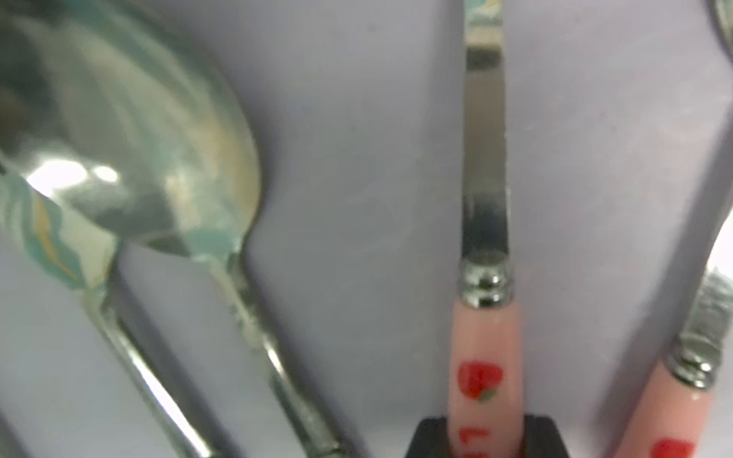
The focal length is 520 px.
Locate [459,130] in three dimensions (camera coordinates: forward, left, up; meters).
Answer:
(0.082, -0.015, 0.015)

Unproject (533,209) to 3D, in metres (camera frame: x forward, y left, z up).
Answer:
(0.085, -0.029, 0.003)

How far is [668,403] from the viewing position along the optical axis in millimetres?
90

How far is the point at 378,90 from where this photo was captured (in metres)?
0.08

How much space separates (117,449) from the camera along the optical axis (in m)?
0.13

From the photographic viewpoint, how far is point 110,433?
0.416 ft

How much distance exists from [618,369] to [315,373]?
5.8 cm

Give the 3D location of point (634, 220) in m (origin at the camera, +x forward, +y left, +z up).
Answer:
(0.081, -0.046, 0.001)

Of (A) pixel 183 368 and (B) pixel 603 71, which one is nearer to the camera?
(B) pixel 603 71

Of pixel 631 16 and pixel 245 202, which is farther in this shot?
pixel 245 202

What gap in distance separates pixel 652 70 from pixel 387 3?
4.2cm

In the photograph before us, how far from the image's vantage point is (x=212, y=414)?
11.9 centimetres

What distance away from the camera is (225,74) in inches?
3.40

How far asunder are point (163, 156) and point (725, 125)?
86 millimetres

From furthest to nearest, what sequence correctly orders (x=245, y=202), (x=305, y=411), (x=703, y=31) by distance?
(x=305, y=411) → (x=245, y=202) → (x=703, y=31)

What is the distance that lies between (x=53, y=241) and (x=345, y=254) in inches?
2.01

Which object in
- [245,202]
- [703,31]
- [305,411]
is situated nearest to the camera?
[703,31]

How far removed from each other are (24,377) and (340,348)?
0.06 meters

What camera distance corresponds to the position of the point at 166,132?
0.265 ft

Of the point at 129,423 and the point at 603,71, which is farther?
the point at 129,423

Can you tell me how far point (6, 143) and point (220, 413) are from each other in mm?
62

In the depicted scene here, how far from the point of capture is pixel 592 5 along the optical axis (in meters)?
0.07

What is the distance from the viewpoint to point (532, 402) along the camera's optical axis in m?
0.10
